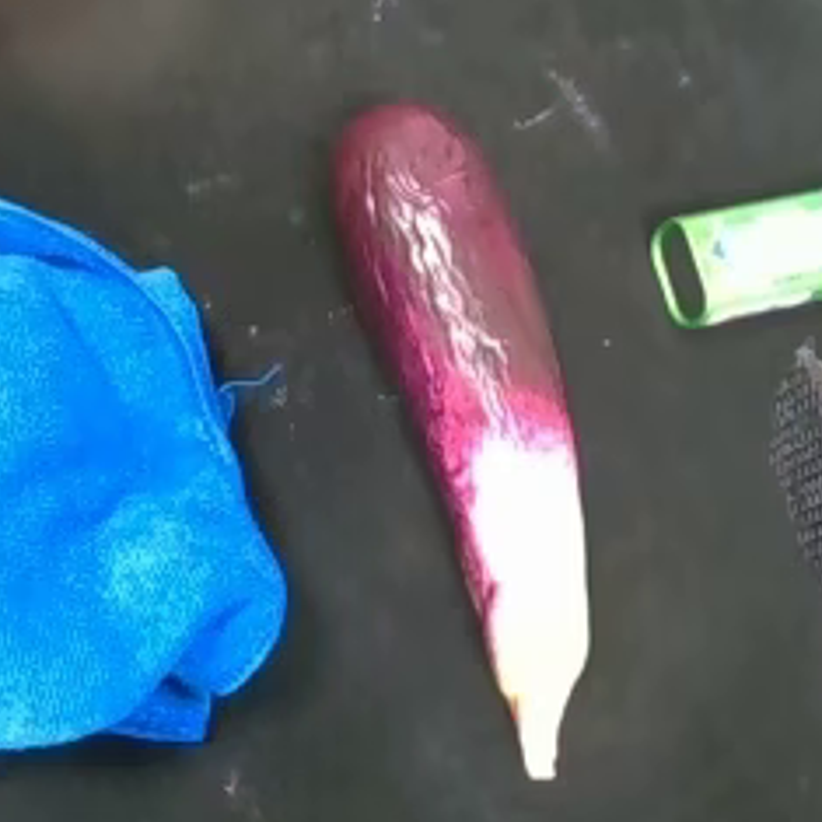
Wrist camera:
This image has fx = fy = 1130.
The real-world distance between the blue cloth seen at 103,606 and the vegetable seen at 438,264 is approximately 11.7 cm.
The estimated length of the vegetable seen at 438,264 is 15.0 cm.
For the vegetable seen at 438,264, the width is 3.5 cm.
Comparing the vegetable seen at 438,264 with the blue cloth seen at 103,606, the object at greater depth is the vegetable.
